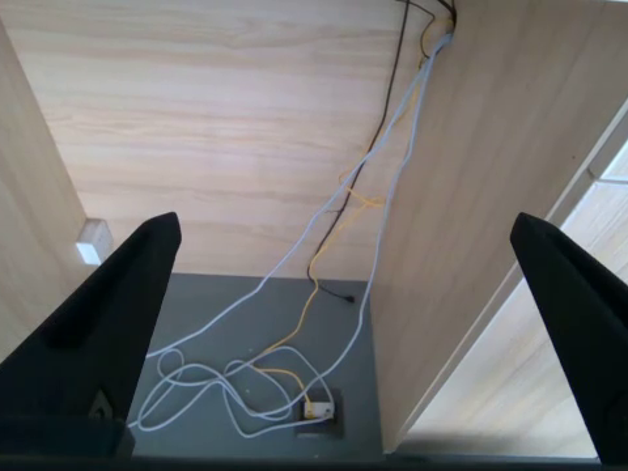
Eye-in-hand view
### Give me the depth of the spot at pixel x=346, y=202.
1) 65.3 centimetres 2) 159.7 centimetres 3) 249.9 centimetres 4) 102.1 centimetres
4) 102.1 centimetres

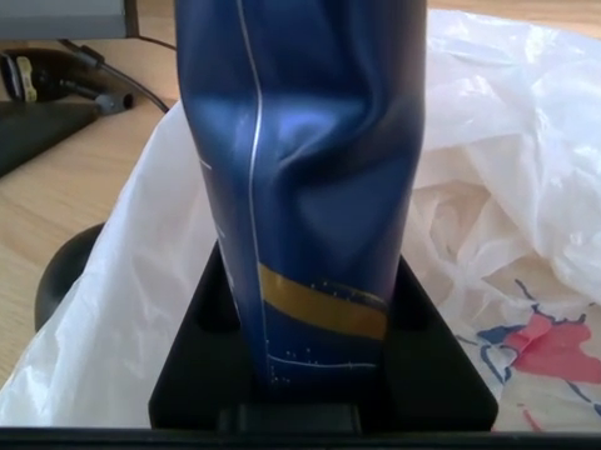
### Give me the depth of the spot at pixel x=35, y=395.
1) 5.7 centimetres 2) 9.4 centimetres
2) 9.4 centimetres

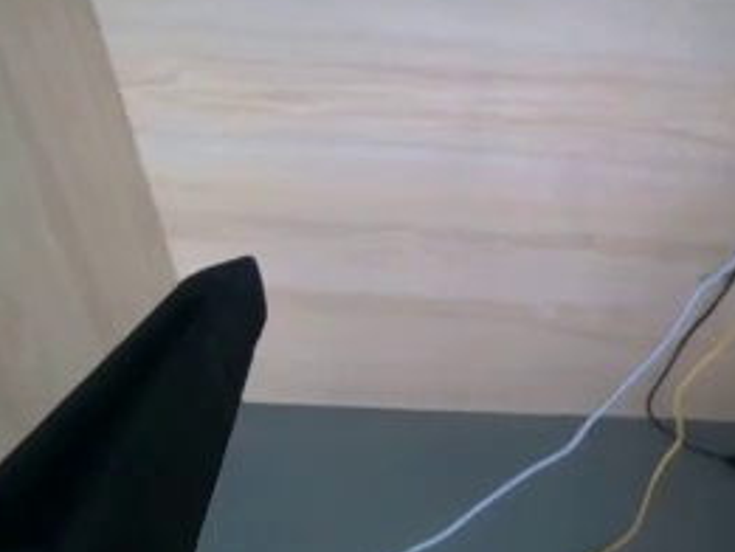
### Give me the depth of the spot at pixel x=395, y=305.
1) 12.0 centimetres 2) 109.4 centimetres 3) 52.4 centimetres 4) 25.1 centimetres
2) 109.4 centimetres

